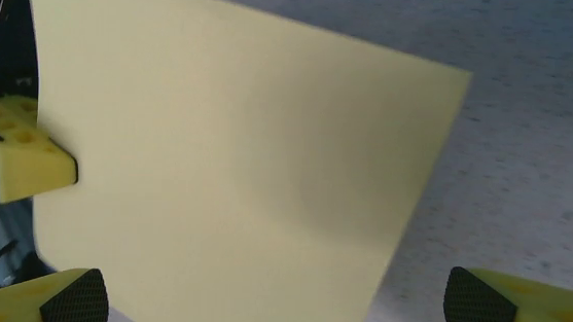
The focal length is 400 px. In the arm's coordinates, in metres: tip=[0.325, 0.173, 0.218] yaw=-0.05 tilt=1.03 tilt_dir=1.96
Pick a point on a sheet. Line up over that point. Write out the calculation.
Sheet: pixel (239, 186)
Going straight down, the gripper lands at: (473, 308)
Offset right in the image ≈ -0.047 m
Offset up in the image ≈ 0.044 m
Image right, in the arm's axes = (cos(yaw), sin(yaw)) = (cos(-0.05), sin(-0.05)) = (0.999, -0.050)
Image up, in the arm's axes = (-sin(yaw), cos(yaw)) = (0.050, 0.999)
Move = offset right × image right + offset up × image up = -0.047 × (0.999, -0.050) + 0.044 × (0.050, 0.999) = (-0.045, 0.046) m
Target = tip + move = (0.325, 0.173) + (-0.045, 0.046) = (0.280, 0.219) m
Distance to move = √((-0.045)² + 0.046²) = 0.064 m
Lined up already (within 0.02 m)? 0.064 ≥ 0.02, so no
